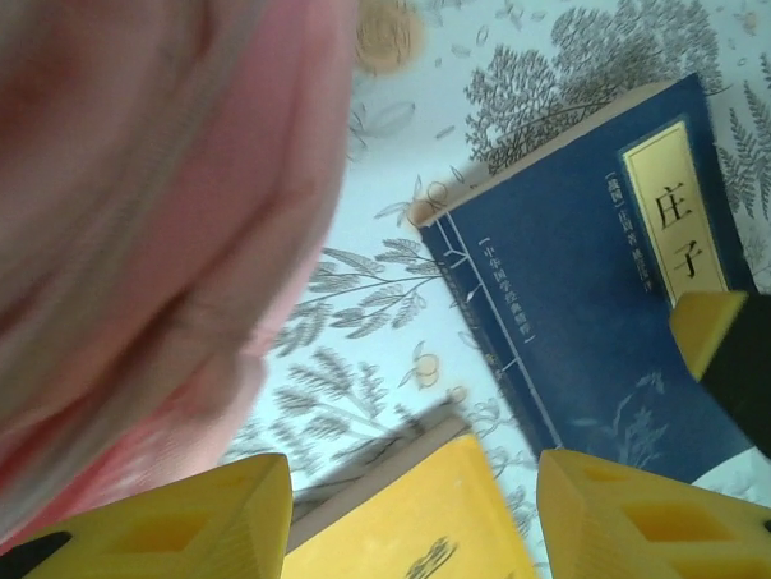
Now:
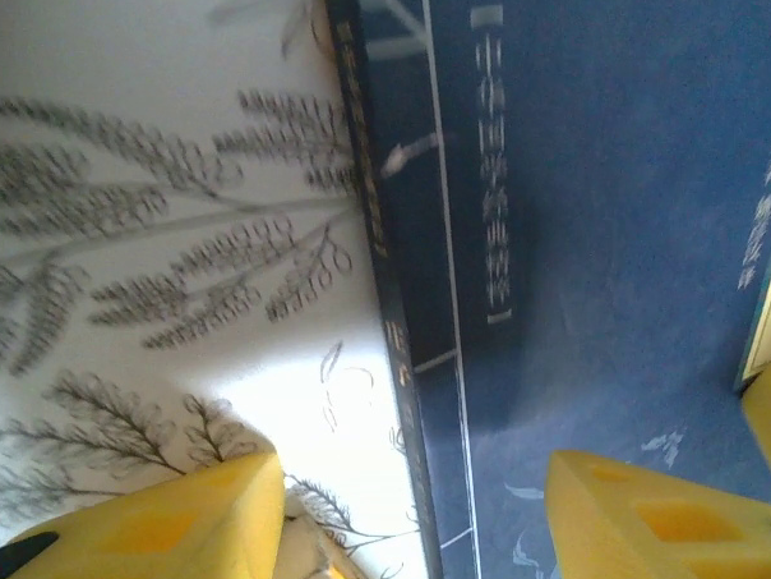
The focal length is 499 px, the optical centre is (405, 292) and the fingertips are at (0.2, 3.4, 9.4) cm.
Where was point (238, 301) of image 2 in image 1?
[382, 319]
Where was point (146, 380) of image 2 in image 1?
[348, 351]
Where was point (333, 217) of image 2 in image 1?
[417, 284]
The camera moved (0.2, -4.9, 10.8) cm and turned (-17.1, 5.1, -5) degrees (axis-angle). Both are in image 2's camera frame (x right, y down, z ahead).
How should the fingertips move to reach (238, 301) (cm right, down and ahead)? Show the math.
Same point in image 1: (382, 319)
Lens distortion: small
With the camera's turn undone = (382, 319) rotated by (17.1, -5.1, 5) degrees = (340, 163)
Parallax in y = 163 - 301 = -138 px
Pixels from centre = 163 - 292 = -129 px
Depth = (focal length × move down - pixels from centre × move ahead) / parallax = (499 × (-4.9) - (-129) × 10.8) / (-138) = (-2445.1 - (-1393.2)) / (-138) = -1051.9 / (-138) = 7.6 cm
Right of the camera = (x - centre x) × depth / focal length = (238 - 405) × 7.6 / 499 = -2.5 cm
Down from the camera = (y - centre y) × depth / focal length = (301 - 292) × 7.6 / 499 = 0.1 cm
Offset = (right, down, depth) - fingertips = (-2.5, 0.1, 7.6) - (0.2, 3.4, 9.4) = (-2.7, -3.3, -1.8) cm
Between the fingers? no
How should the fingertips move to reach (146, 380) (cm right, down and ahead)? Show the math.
Same point in image 1: (348, 351)
Lens distortion: small
With the camera's turn undone = (348, 351) rotated by (17.1, -5.1, 5) degrees = (303, 193)
Parallax in y = 193 - 380 = -187 px
Pixels from centre = 193 - 292 = -99 px
Depth = (focal length × move down - pixels from centre × move ahead) / parallax = (499 × (-4.9) - (-99) × 10.8) / (-187) = (-2445.1 - (-1069.2)) / (-187) = -1375.9 / (-187) = 7.4 cm
Right of the camera = (x - centre x) × depth / focal length = (146 - 405) × 7.4 / 499 = -3.8 cm
Down from the camera = (y - centre y) × depth / focal length = (380 - 292) × 7.4 / 499 = 1.3 cm
Offset = (right, down, depth) - fingertips = (-3.8, 1.3, 7.4) - (0.2, 3.4, 9.4) = (-4.0, -2.1, -2.0) cm
Between the fingers? no
